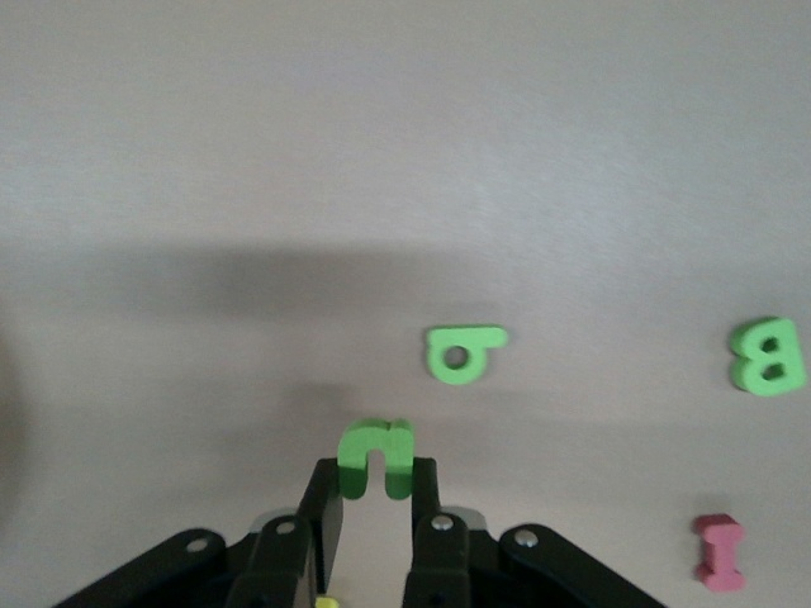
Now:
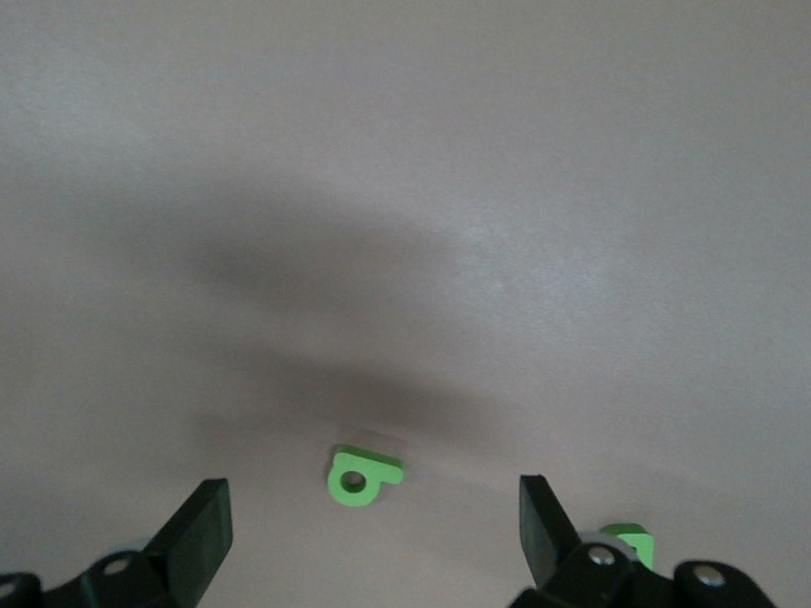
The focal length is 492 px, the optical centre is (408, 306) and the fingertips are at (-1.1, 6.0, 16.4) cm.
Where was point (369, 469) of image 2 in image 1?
[468, 338]
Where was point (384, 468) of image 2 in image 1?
[484, 332]
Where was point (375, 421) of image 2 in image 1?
[458, 291]
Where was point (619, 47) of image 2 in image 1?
out of view
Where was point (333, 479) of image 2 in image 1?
[435, 360]
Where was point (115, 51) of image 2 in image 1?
out of view
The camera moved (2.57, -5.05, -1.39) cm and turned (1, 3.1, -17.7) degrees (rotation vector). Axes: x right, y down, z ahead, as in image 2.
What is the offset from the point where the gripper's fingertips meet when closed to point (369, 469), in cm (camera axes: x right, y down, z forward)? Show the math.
Same point in image 1: (468, 338)
Lens distortion: small
Corrected for the turn = (468, 338) rotated by (-1, -3.1, 17.7) degrees = (428, 359)
Parallax in y = 359 - 469 = -110 px
Pixels from centre = 359 - 306 = 53 px
Depth = (focal length × move down - pixels from centre × move ahead) / parallax = (492 × (-5.05) - 53 × (-1.39)) / (-110) = (-2484.6 - (-73.67)) / (-110) = -2410.93 / (-110) = 21.9 cm
Right of the camera = (x - centre x) × depth / focal length = (369 - 408) × 21.9 / 492 = -1.7 cm
Down from the camera = (y - centre y) × depth / focal length = (469 - 306) × 21.9 / 492 = 7.3 cm
From the fingertips = (right, down, depth) - fingertips = (-1.7, 7.3, 21.9) - (-1.1, 6.0, 16.4) = (-0.6, 1.3, 5.5) cm
Is that point where the fingertips would close? no
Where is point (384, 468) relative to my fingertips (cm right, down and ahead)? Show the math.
Same point in image 1: (484, 332)
Lens distortion: small
Corrected for the turn = (484, 332) rotated by (-1, -3.1, 17.7) degrees = (445, 358)
Parallax in y = 358 - 468 = -110 px
Pixels from centre = 358 - 306 = 52 px
Depth = (focal length × move down - pixels from centre × move ahead) / parallax = (492 × (-5.05) - 52 × (-1.39)) / (-110) = (-2484.6 - (-72.28)) / (-110) = -2412.32 / (-110) = 21.9 cm
Right of the camera = (x - centre x) × depth / focal length = (384 - 408) × 21.9 / 492 = -1.1 cm
Down from the camera = (y - centre y) × depth / focal length = (468 - 306) × 21.9 / 492 = 7.2 cm
From the fingertips = (right, down, depth) - fingertips = (-1.1, 7.2, 21.9) - (-1.1, 6.0, 16.4) = (0.0, 1.2, 5.5) cm
Is that point where the fingertips would close? no
